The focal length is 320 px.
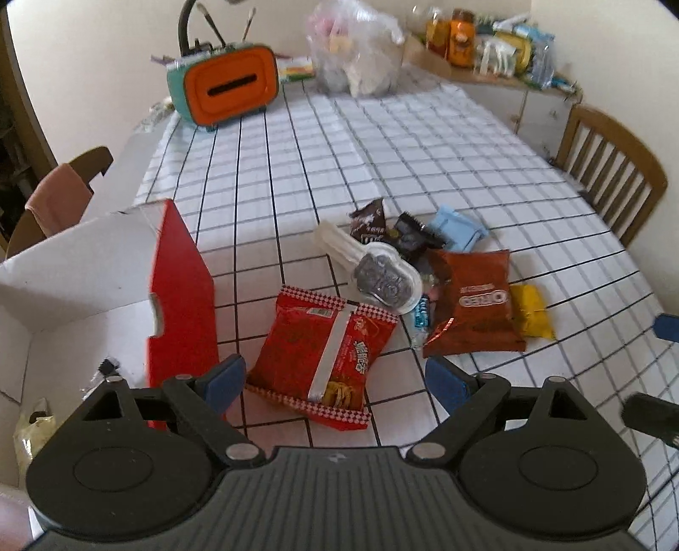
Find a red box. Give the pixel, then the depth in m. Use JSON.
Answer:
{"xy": [181, 292], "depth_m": 0.201}

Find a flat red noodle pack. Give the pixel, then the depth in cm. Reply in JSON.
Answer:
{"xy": [326, 352], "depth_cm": 21.7}

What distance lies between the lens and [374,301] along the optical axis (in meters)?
0.282

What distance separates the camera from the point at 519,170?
1.371 ft

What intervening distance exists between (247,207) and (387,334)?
234mm

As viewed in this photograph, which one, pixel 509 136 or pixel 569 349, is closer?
pixel 569 349

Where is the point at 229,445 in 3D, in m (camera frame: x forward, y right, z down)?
(0.061, -0.023, 0.036)

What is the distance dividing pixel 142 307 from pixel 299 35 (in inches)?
36.47

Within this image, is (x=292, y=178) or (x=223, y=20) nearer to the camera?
(x=292, y=178)

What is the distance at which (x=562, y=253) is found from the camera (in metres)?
0.310

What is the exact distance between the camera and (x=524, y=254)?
310 mm

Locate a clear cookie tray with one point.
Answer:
(383,281)

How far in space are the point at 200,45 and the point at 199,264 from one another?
1.684 ft

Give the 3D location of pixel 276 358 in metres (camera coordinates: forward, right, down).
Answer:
(0.214, -0.041, 0.053)

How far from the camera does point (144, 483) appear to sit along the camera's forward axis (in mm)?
44

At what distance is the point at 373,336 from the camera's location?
0.245 meters

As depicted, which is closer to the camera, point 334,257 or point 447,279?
point 447,279

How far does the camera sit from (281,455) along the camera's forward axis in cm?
5.6

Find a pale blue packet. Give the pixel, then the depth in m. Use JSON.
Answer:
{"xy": [459, 227], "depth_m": 0.304}

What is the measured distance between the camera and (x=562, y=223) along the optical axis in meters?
0.342

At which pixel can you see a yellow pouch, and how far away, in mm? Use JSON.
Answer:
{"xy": [531, 312], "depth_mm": 239}

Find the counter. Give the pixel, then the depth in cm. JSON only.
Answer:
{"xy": [381, 147], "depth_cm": 44.8}

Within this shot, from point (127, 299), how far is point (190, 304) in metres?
0.124
